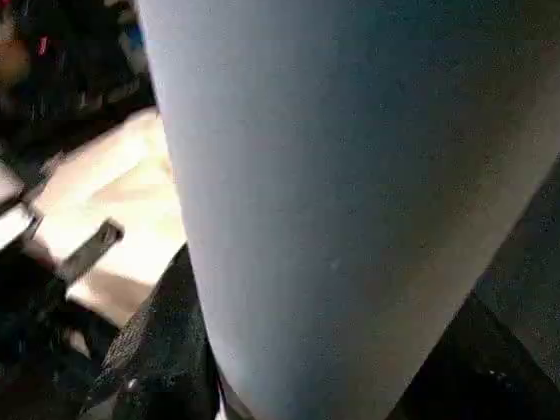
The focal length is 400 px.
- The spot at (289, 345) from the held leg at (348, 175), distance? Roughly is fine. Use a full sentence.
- The actual distance between the spot at (289, 345) and the held leg at (348, 175) is close to 0.03m.
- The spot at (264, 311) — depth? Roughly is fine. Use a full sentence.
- The estimated depth of the spot at (264, 311) from the camera is 0.06m.
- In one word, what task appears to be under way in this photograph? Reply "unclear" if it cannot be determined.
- Unclear
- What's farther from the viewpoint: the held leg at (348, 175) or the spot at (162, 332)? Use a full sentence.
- From the camera's viewpoint, the farther of the held leg at (348, 175) and the spot at (162, 332) is the spot at (162, 332).
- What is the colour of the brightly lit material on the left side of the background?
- Pale beige or cream
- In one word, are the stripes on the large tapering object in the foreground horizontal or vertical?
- Neither
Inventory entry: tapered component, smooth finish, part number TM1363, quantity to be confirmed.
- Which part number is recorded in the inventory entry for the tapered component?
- The recorded part number is TM1363.
